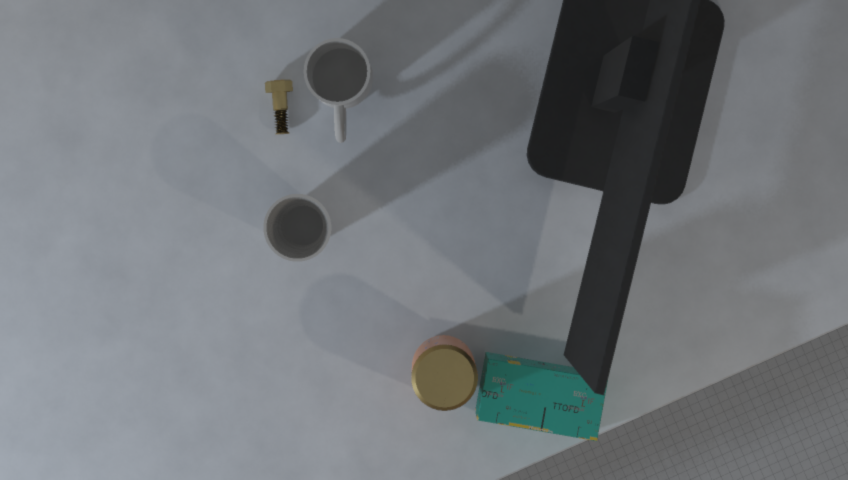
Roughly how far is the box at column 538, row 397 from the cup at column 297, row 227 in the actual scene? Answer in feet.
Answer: 1
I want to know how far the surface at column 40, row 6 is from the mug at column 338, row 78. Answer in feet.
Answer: 1
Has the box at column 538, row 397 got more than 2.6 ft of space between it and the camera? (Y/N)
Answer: Y
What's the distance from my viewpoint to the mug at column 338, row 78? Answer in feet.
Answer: 7
